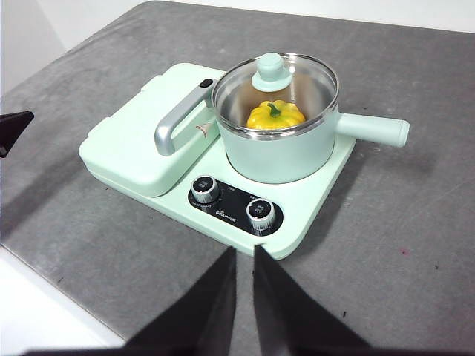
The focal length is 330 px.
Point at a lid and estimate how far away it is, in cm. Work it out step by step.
Location: (271, 74)
Edges: (214, 107), (337, 83)
Apparent size = √((337 - 214)² + (107 - 83)²) = 125 px
True size ≈ 15.3 cm
Distance = focal length · true size / apparent size = 330 · 15.3 / 125 = 40.4 cm
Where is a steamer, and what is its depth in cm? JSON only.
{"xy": [286, 152], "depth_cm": 39.2}
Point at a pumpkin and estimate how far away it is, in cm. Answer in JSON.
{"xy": [275, 114], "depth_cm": 44.2}
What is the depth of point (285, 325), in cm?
7.2
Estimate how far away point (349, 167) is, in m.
0.508
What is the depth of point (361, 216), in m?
0.449
